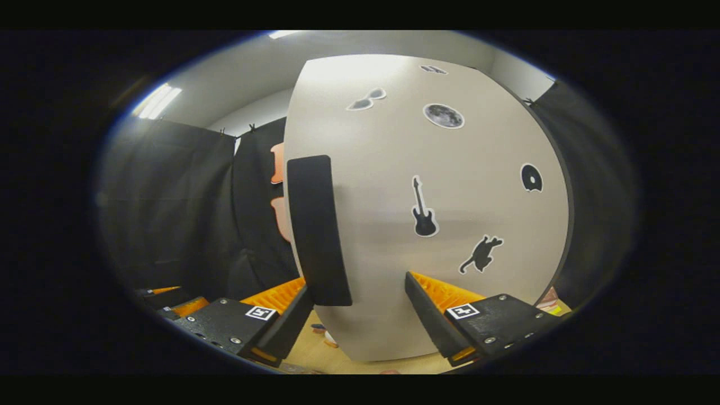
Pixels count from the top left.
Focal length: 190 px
How far into the scene is pixel (471,256), counting from the camera? Use cm.

About 14.9 cm.

Can you estimate how far pixel (493,282) is from pixel (279,188)? Use cm.

About 91.7 cm.

Estimate depth: pixel (368,324). Use cm.

About 15.2 cm.

Report the depth value at pixel (279,188). Use cm.

About 83.8 cm.

